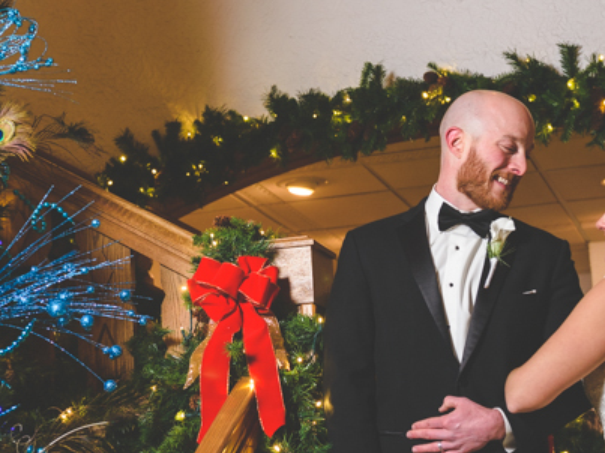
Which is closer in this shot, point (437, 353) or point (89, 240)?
point (437, 353)

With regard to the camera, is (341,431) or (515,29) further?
(515,29)

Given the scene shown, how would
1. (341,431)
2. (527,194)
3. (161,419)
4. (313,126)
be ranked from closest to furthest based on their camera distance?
(341,431)
(161,419)
(313,126)
(527,194)

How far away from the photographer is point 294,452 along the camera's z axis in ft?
6.45

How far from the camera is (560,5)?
400cm

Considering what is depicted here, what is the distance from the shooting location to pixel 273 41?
14.0 ft

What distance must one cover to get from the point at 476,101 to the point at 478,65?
7.04ft

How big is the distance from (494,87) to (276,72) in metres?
1.07

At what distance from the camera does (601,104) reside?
12.1 ft

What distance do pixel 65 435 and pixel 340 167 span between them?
3679 mm

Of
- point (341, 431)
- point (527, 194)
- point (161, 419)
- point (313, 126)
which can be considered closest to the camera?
point (341, 431)

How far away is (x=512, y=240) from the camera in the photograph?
6.22ft

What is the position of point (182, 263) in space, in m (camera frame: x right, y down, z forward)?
(-0.35, 0.11, 2.46)

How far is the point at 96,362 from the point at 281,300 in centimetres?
68

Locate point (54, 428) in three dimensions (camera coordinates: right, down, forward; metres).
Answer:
(-0.62, 0.51, 2.10)

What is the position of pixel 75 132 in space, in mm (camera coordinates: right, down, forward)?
(-593, -245, 2226)

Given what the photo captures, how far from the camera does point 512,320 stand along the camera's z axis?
1.84 meters

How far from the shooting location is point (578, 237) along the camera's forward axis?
8.56 metres

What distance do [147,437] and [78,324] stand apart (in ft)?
1.53

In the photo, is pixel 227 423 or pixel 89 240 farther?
pixel 89 240

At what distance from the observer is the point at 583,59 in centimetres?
394

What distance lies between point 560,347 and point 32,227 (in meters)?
1.44

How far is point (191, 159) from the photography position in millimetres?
4132
